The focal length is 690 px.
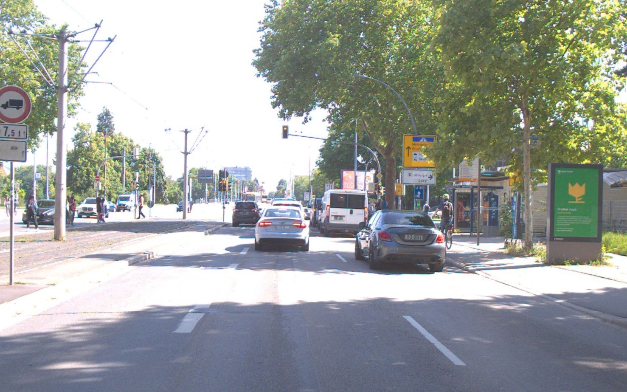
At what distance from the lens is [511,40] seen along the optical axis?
1909cm

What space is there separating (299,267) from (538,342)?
29.3ft

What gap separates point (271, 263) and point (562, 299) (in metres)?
7.70

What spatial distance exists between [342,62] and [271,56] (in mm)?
6314

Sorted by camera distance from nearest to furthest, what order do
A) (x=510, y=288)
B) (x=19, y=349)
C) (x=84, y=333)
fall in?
(x=19, y=349)
(x=84, y=333)
(x=510, y=288)

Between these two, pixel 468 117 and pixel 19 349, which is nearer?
pixel 19 349

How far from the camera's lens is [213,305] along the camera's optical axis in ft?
33.3

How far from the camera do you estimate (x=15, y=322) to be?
8.89 meters

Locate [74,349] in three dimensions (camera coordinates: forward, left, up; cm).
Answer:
(721, 253, -155)

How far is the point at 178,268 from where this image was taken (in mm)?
16112

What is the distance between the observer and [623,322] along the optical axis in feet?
32.0

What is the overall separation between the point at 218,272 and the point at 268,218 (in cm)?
713

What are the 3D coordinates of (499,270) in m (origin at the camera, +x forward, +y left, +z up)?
(16.87, -4.54, -1.74)

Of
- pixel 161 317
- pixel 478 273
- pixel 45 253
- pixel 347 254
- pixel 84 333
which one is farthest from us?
pixel 347 254

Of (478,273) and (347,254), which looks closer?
(478,273)

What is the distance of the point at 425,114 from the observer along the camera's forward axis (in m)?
37.3

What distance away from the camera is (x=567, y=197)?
58.9 ft

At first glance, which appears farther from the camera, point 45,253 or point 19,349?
point 45,253

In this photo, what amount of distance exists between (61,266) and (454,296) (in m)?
8.45

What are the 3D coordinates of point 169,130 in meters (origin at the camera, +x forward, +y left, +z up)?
(57.96, 12.25, 5.33)

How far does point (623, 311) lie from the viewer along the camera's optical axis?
10464mm

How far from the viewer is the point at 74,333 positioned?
8.06 metres

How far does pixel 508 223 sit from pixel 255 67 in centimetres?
1801
